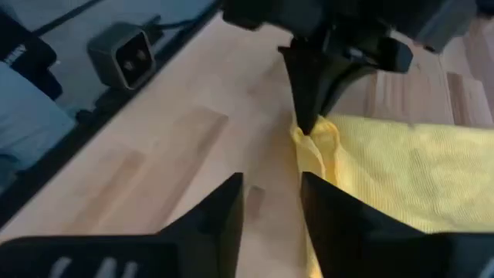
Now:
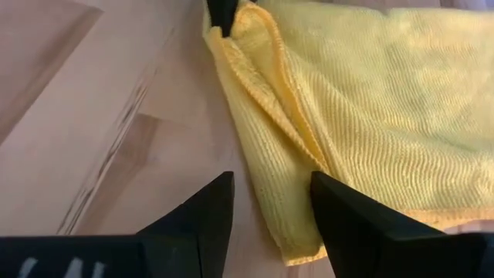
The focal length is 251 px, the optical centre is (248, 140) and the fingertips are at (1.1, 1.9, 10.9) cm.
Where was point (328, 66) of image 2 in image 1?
[368, 161]
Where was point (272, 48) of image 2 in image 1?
[333, 146]
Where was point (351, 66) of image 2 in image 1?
[384, 161]
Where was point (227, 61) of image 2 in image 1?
[305, 149]
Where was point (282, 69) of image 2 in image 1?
[335, 160]
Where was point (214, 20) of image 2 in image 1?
[299, 123]
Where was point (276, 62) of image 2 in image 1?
[332, 155]
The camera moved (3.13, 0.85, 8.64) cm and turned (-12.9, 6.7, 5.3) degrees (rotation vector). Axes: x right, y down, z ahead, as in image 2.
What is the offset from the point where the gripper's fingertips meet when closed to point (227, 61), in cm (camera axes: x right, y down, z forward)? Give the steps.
Same point in image 1: (305, 149)
Lens distortion: small
Without the rotation = (305, 149) rotated by (12.9, -6.7, -5.3) degrees = (273, 88)
Parallax in x = 273 - 227 = 46 px
Pixels from centre = 273 - 248 = 25 px
Depth = (focal length · move right - pixels from centre · move ahead) / parallax = (251 · 3.13 - 25 · 8.64) / 46 = (785.63 - 216) / 46 = 569.63 / 46 = 12.4 cm
Right of the camera = (x - centre x) · depth / focal length = (227 - 248) · 12.4 / 251 = -1.0 cm
Down from the camera = (y - centre y) · depth / focal length = (61 - 140) · 12.4 / 251 = -3.9 cm
Offset = (right, down, depth) - fingertips = (-1.0, -3.9, 12.4) - (1.1, 1.9, 10.9) = (-2.1, -5.8, 1.5) cm
Would the fingertips close on that exact spot? no
